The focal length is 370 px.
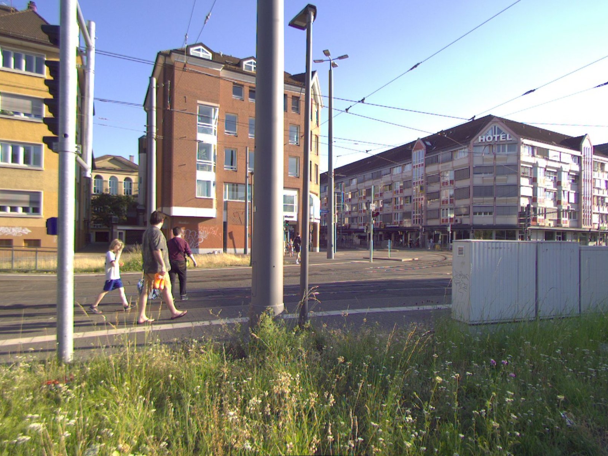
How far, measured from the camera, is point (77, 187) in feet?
120

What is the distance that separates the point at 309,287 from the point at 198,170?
86.6ft

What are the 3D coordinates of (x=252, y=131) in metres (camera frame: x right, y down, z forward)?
(-0.61, -1.10, 4.46)

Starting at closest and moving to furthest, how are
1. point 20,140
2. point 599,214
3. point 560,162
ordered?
point 20,140, point 560,162, point 599,214

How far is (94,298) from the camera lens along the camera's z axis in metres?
8.27

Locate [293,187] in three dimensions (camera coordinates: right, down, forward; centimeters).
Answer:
(-115, -413, 3968)

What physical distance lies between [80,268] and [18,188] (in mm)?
17376

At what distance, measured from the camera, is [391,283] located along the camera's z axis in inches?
433

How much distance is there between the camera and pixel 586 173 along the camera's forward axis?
64.7m

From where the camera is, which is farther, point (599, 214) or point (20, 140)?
point (599, 214)

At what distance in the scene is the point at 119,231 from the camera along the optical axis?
134ft

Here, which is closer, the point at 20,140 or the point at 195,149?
the point at 20,140

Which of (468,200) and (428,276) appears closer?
(428,276)

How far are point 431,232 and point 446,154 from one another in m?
13.3

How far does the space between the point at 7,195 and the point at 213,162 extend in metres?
15.3

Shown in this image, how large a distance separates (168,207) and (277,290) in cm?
2657

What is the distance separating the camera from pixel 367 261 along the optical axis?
20455 millimetres

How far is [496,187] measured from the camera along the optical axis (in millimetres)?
56103

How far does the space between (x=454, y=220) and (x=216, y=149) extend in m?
41.6

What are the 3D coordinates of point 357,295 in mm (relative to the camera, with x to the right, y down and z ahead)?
(1275, 1545, 8927)

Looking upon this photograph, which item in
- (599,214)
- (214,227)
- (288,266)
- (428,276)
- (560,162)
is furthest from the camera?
(599,214)

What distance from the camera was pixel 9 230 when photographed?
89.1 ft

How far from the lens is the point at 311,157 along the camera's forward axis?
140 ft
